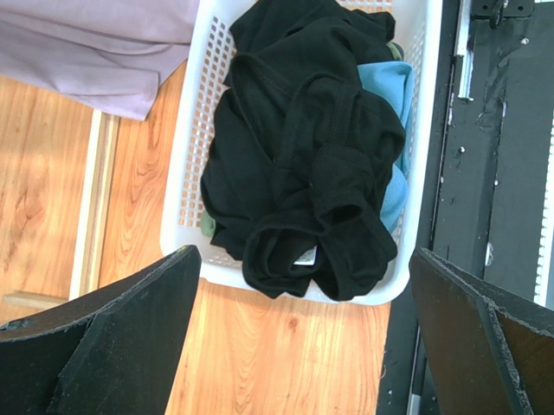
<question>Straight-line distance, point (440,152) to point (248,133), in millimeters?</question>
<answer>roughly 251mm</answer>
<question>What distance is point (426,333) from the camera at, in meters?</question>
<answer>roughly 0.124m</answer>
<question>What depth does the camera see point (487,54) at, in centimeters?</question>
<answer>roughly 43.7cm</answer>
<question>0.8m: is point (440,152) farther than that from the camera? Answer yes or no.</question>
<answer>no</answer>
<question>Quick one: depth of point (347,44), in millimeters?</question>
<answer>roughly 325mm</answer>
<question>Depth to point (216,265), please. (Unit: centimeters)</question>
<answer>roughly 39.7cm</answer>
